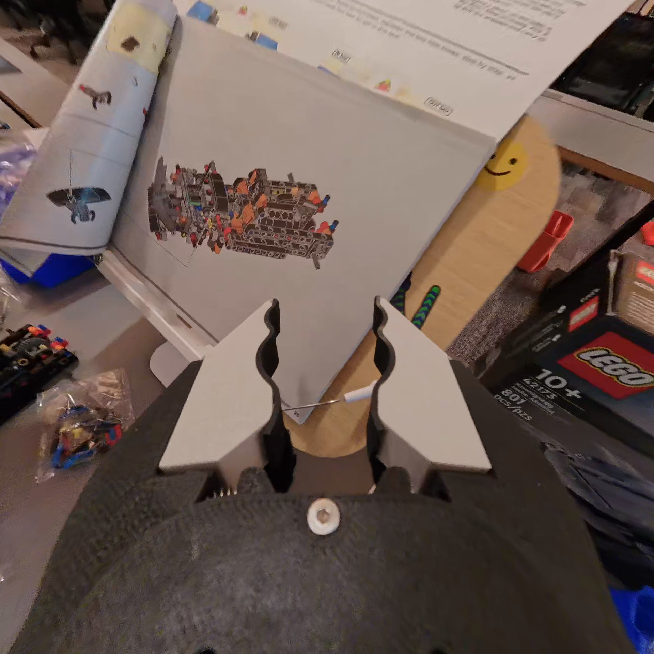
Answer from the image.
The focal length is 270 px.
Give me the depth of pixel <34, 446>. [centimetres] Digits only.
30.7
Give me the depth of pixel <632, 166>. [centimetres] Digits only.
95.4
Give me the depth of pixel <60, 161>. [centimetres] Digits only.
19.8
Give me the depth of pixel <36, 228>. [centimetres] Digits only.
20.1
Give me the depth of pixel <596, 71>. [centimetres] Digits only.
217.4
Give me the depth of pixel <578, 455>. [centimetres] Digits only.
22.4
So how far away from us is pixel <109, 350> in this picture? [centimetres] Digits only.
37.8
Can you measure pixel <632, 166> to pixel <109, 350>? [centimetres] Digits only.
159.1
